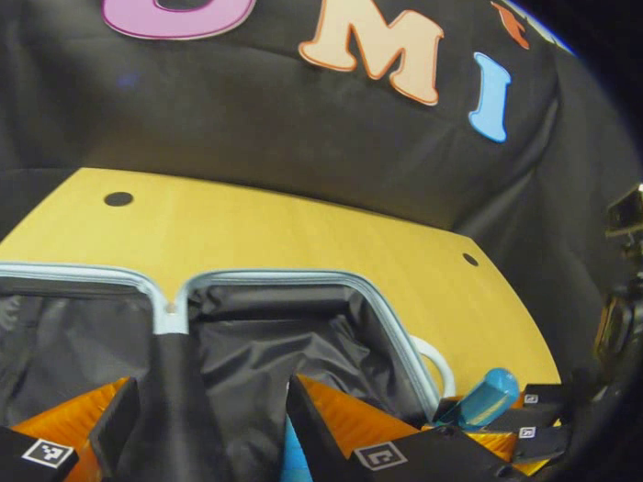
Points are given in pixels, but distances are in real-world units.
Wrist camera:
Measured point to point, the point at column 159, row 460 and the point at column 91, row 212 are 42.3 cm apart.
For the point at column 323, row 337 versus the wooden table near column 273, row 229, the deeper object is the wooden table near column 273, row 229.
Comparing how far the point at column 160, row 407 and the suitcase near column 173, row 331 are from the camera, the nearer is the point at column 160, row 407.
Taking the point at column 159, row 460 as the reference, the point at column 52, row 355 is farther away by 3.3 cm.
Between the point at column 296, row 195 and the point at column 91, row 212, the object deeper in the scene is the point at column 296, row 195.
